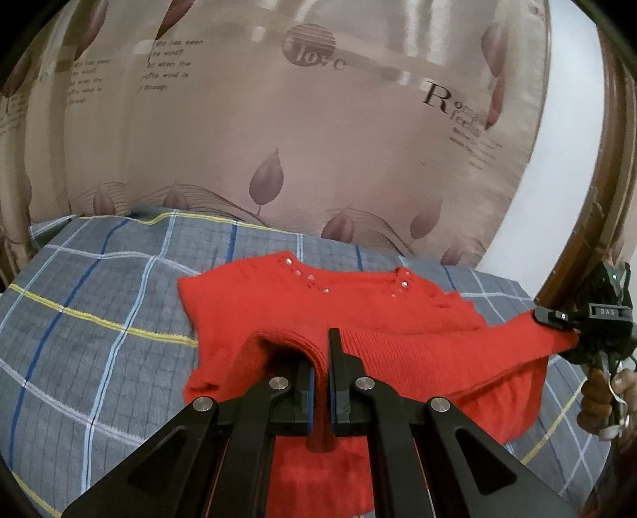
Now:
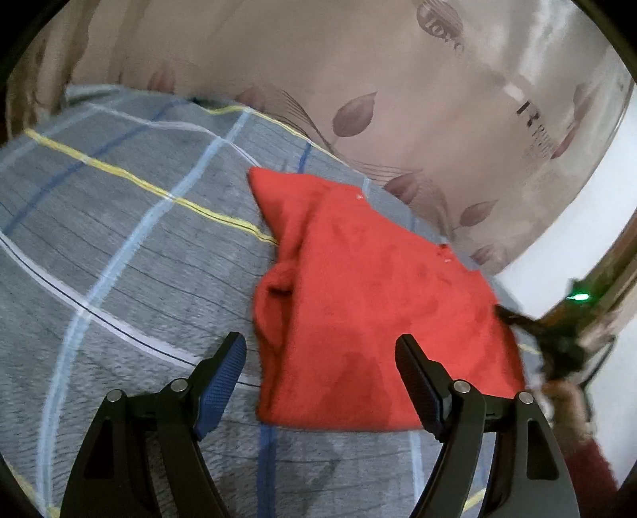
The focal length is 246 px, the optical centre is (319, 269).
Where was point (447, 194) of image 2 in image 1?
[387, 215]
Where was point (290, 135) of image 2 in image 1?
[215, 224]
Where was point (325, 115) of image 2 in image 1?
[241, 192]
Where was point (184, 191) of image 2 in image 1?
[133, 320]
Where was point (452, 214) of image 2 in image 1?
[400, 232]
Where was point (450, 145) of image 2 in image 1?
[369, 168]
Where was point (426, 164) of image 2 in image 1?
[353, 196]
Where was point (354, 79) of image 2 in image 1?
[250, 148]
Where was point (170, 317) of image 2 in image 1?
[138, 420]
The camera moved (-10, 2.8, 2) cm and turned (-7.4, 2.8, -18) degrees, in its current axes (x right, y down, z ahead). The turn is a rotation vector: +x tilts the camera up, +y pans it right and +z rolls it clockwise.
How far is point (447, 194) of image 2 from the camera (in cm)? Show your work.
Match in image 1: (387, 215)
Lens distortion: too large to triangulate
Estimated depth ≈ 38.4 cm
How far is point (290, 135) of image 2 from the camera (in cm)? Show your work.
Match in image 1: (215, 224)
Lens distortion: too large to triangulate
Estimated depth ≈ 31.0 cm
